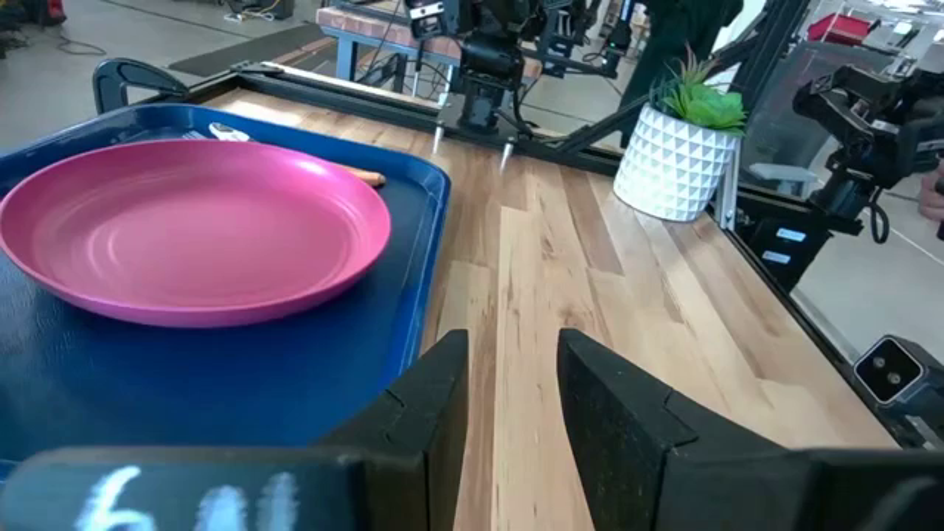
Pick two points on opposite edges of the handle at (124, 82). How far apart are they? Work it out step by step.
True size ≈ 8.7 cm
Opposite edges: (94, 88), (168, 74)
Size in the image = √((168 − 94)² + (88 − 74)²) = 75 px
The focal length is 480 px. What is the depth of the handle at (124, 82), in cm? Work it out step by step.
Distance from the camera = focal length × true size / size in the image = 480 × 8.7 / 75 = 55.7 cm
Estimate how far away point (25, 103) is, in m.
2.359
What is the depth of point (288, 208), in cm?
43.4
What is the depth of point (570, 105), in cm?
382.1
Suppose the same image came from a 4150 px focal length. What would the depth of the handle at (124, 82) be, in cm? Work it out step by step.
Distance from the camera = focal length × true size / size in the image = 4150 × 8.7 / 75 = 481.4 cm
